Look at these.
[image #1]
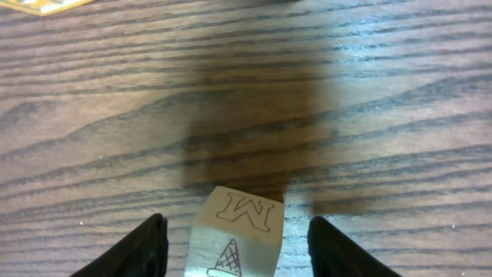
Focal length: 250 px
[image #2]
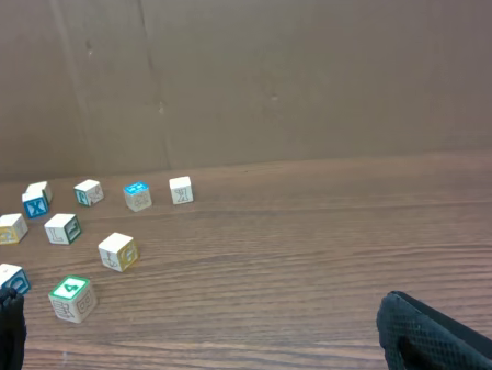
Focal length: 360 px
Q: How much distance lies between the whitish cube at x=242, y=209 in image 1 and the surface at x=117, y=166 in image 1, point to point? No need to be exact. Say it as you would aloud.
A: Seven centimetres.
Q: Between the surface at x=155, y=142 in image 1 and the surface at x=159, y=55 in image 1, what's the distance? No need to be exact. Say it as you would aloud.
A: Four centimetres.
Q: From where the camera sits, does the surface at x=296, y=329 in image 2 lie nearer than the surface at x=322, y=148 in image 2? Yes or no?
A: Yes.
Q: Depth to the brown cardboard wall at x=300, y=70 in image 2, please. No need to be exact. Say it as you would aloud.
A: Fifty-seven centimetres.
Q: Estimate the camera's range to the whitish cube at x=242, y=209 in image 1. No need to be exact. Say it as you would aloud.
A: Nine centimetres.
